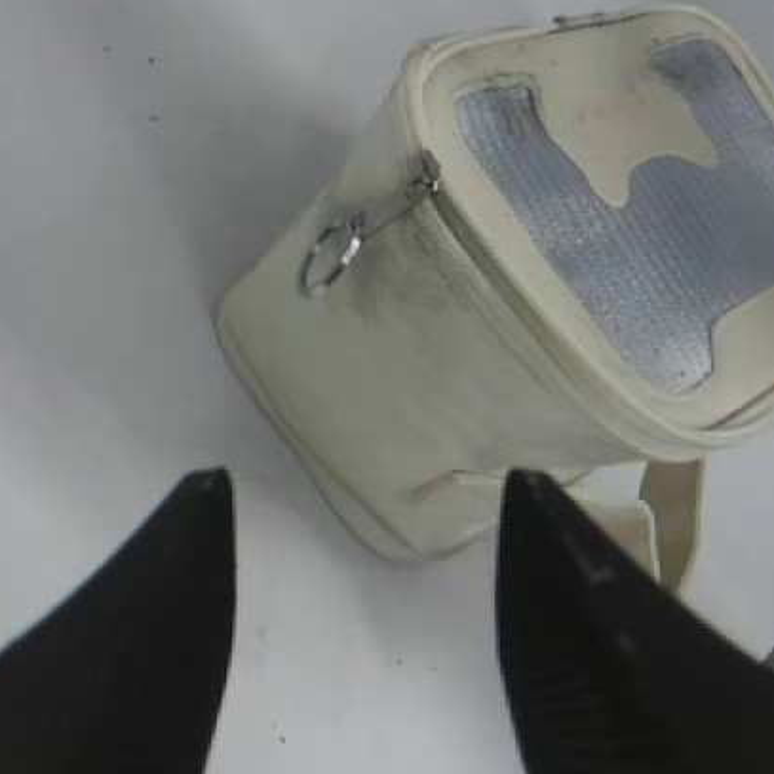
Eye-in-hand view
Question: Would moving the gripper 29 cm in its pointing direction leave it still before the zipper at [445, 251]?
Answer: No

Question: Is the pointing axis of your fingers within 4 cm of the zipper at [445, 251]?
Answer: Yes

